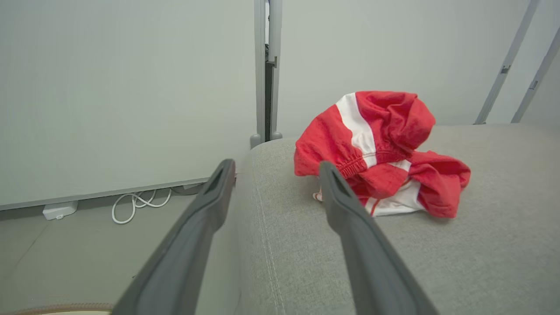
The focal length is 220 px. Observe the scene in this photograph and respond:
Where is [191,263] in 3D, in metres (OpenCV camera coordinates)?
(-0.025, 0.031, 0.061)

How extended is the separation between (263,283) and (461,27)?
105.7 cm

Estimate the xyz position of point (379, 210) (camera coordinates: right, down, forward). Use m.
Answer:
(0.130, 0.071, 0.275)

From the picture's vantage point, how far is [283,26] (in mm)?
610

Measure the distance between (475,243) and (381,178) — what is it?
0.436 feet

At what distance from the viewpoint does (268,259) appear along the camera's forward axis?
0.257m

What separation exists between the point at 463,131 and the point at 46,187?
1248mm

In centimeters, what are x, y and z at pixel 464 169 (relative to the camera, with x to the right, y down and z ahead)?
(27.3, 2.1, 30.3)

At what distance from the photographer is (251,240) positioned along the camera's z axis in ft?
0.993

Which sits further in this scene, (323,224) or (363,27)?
(363,27)

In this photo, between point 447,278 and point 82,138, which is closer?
point 447,278

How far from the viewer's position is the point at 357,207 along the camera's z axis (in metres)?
0.078

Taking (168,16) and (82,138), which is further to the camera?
(82,138)

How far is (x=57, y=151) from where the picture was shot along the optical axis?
612 mm

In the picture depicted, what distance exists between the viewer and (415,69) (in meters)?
0.798

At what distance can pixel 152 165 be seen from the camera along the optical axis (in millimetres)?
720

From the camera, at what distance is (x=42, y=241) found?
2.047 feet

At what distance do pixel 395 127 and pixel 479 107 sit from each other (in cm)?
113.9

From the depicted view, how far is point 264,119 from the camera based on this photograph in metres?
0.760

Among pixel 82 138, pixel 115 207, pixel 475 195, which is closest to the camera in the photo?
pixel 475 195

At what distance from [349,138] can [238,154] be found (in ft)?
1.885

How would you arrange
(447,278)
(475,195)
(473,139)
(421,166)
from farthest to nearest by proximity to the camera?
(473,139) > (475,195) > (421,166) > (447,278)

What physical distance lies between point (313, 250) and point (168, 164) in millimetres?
650
